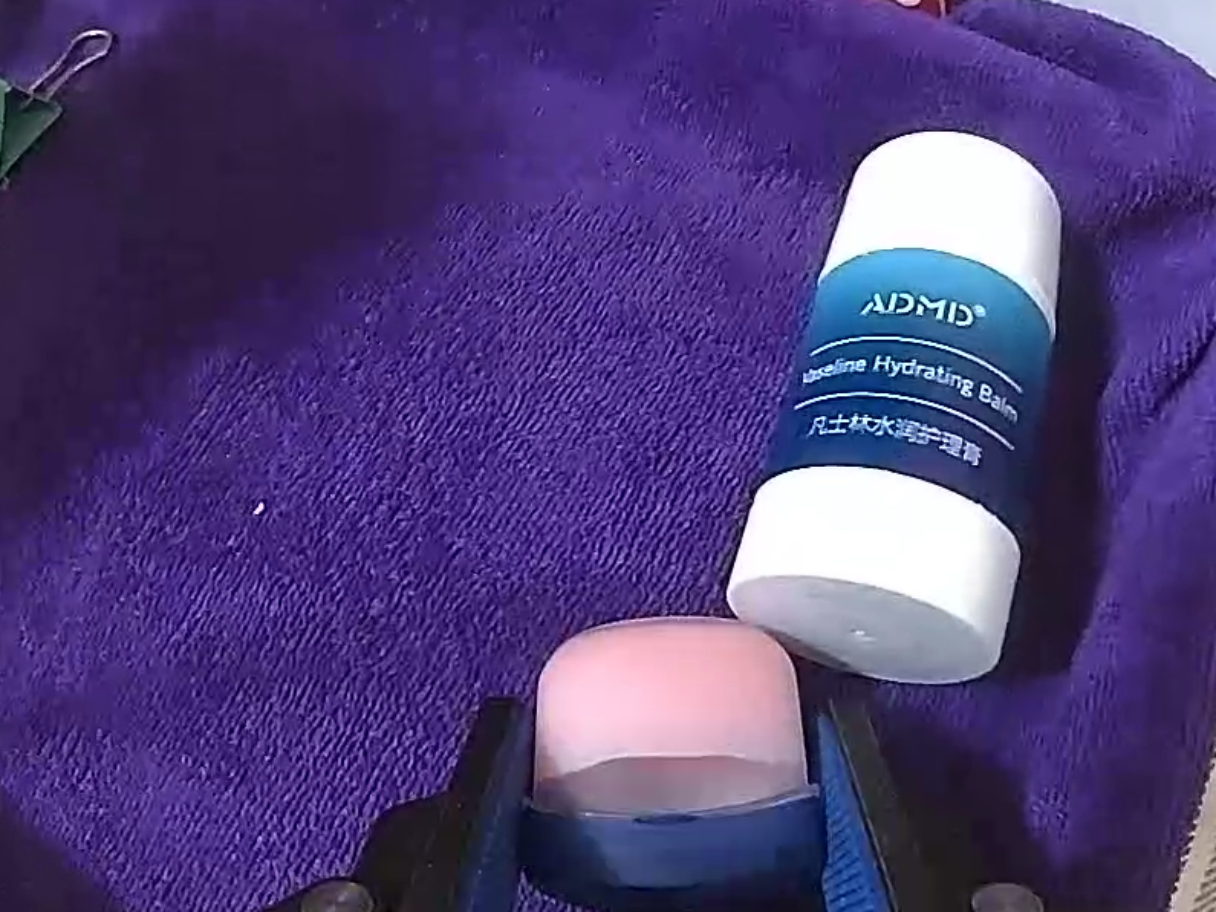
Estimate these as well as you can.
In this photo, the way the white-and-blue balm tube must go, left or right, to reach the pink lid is left.
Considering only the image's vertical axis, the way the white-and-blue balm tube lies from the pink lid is up.
